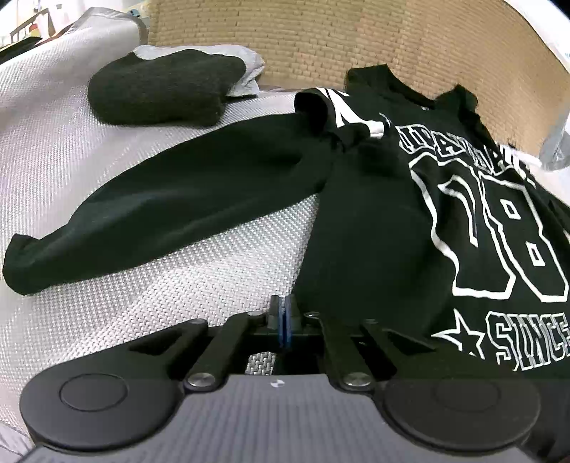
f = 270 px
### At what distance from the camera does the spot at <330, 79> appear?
44.0 centimeters.

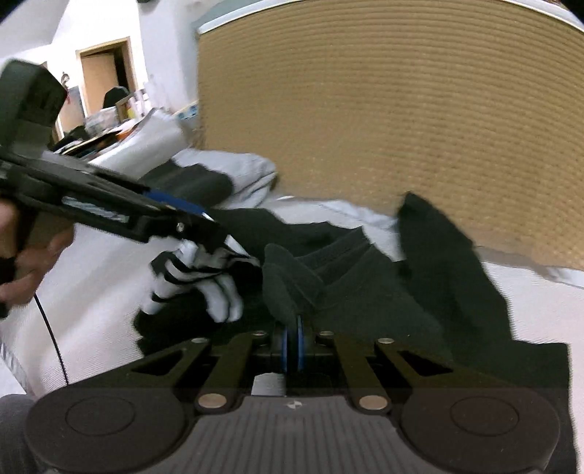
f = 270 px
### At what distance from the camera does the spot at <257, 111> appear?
45.4 centimeters.

